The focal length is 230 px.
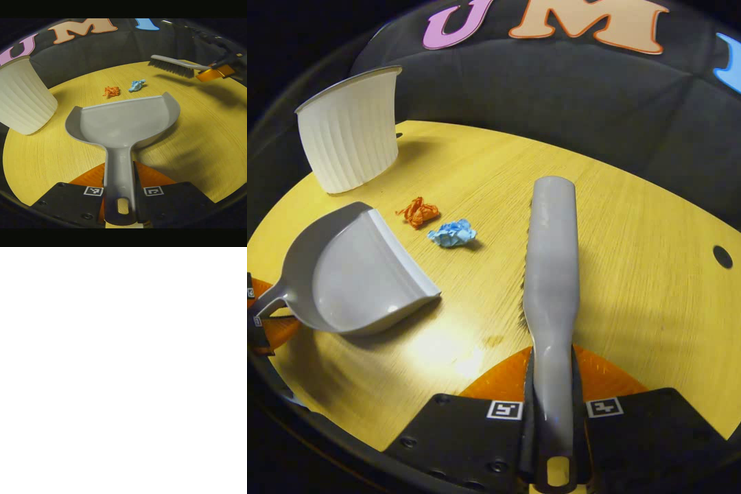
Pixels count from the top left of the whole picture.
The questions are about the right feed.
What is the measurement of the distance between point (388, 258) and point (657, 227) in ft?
1.362

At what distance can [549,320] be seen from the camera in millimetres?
105

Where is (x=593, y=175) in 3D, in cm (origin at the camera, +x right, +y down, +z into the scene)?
(19.4, -16.9, 39.2)

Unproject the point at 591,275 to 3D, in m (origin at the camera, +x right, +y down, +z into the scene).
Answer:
(0.117, 0.040, 0.247)

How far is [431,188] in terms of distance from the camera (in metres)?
0.358

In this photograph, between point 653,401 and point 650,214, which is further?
point 650,214

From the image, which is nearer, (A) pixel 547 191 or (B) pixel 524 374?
(B) pixel 524 374

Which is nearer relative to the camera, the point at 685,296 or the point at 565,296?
the point at 565,296

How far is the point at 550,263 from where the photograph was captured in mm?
120

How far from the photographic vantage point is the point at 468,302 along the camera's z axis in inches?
9.01

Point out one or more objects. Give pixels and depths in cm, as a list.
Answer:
- orange paper scrap (418, 211): 28.8 cm
- small grey broom (550, 261): 12.0 cm

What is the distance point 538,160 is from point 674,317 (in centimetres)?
40.6

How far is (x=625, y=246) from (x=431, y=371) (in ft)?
1.007

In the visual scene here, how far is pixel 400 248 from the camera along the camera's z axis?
26.8 centimetres

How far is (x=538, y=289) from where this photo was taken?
0.114 metres

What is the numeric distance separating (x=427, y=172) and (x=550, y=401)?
0.432 metres

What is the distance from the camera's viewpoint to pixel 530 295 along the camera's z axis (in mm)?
116

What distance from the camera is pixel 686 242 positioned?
27.7cm
